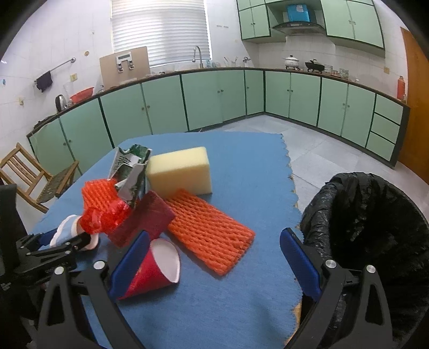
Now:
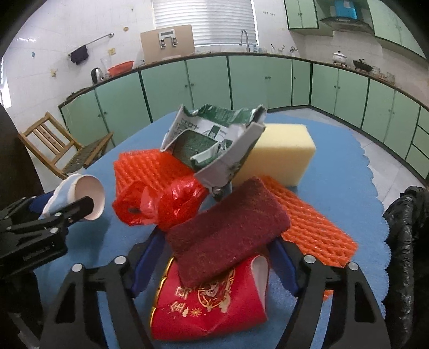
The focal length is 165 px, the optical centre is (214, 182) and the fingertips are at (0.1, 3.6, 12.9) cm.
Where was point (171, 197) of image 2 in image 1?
[110, 213]
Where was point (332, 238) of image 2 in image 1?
[226, 227]
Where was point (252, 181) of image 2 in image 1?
[149, 193]
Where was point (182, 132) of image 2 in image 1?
[120, 166]
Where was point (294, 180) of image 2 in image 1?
[203, 189]
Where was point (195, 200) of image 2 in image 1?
[125, 211]
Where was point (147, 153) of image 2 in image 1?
[101, 181]
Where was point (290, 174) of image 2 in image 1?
[196, 186]
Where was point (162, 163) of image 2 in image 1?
[111, 188]
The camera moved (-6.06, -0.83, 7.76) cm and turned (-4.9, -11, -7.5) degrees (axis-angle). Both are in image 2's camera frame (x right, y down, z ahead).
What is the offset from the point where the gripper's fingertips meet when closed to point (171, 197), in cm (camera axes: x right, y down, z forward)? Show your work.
In image 1: (110, 213)
Lens distortion: too large to triangulate
Depth ~ 12.1 cm
Right of the camera = (x - centre x) * depth / focal length = (171 - 214) * 12.1 / 165 = -3.2 cm
Down from the camera = (y - centre y) * depth / focal length = (197 - 182) * 12.1 / 165 = 1.1 cm
Offset = (right, down, depth) - fingertips = (-3.2, 1.1, 12.1) - (0.1, 3.6, 12.9) = (-3.3, -2.5, -0.8) cm
Between the fingers? no
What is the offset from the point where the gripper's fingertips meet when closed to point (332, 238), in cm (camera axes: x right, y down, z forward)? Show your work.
In image 1: (226, 227)
Lens distortion: too large to triangulate
Depth ~ 11.7 cm
Right of the camera ~ 10.8 cm
Down from the camera ~ 5.1 cm
Offset = (right, down, depth) - fingertips = (10.8, 5.1, 11.7) - (0.1, 3.6, 12.9) = (10.7, 1.5, -1.2) cm
Between the fingers? no
